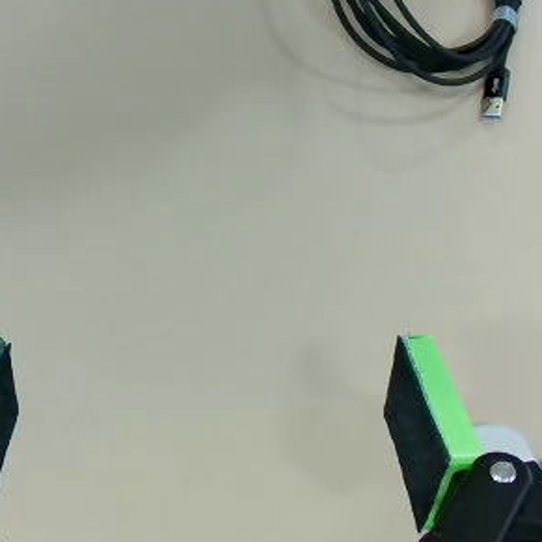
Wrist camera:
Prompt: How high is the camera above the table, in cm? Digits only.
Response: 36.3

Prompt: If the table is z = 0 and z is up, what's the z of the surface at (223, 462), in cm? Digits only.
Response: 0.0

